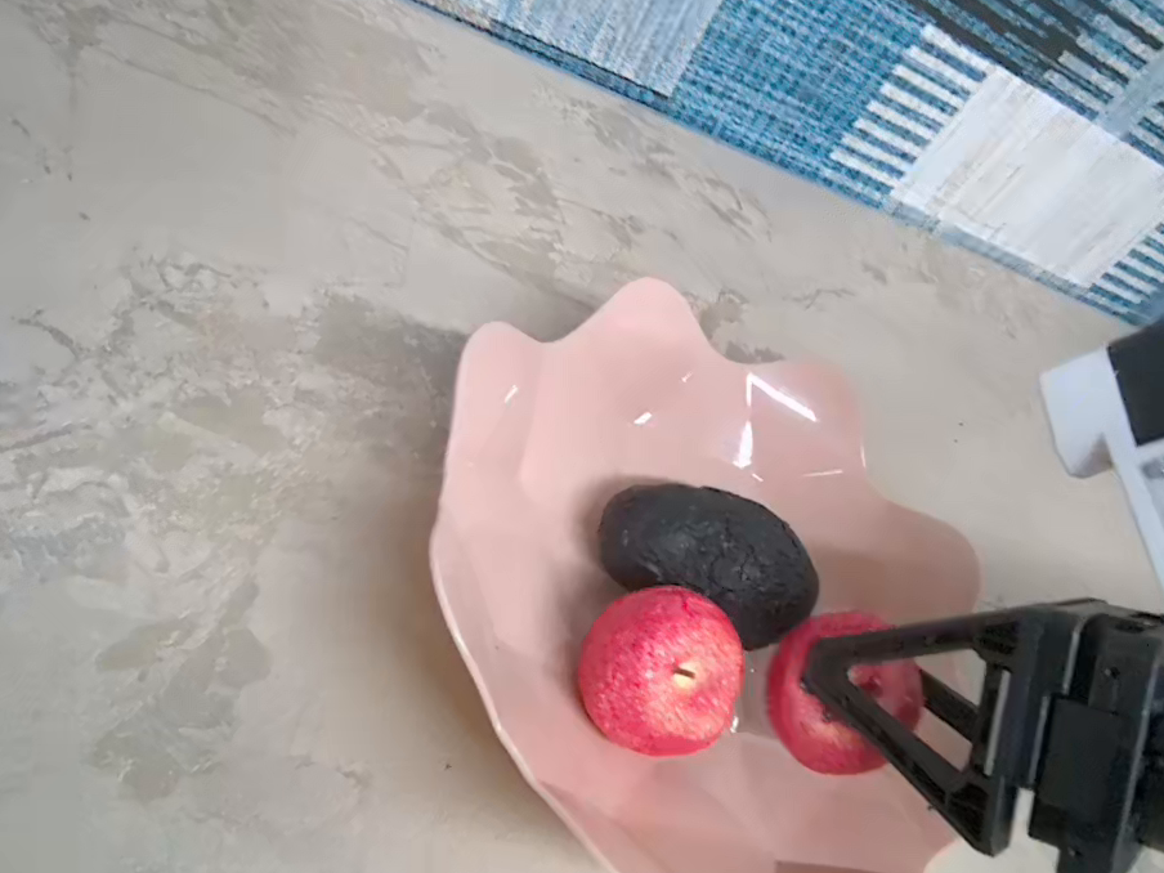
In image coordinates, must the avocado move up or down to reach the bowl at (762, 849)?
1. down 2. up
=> 1.
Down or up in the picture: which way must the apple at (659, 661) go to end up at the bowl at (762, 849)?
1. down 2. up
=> 1.
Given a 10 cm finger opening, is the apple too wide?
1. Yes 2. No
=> 2.
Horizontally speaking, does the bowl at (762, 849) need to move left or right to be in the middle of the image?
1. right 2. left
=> 2.
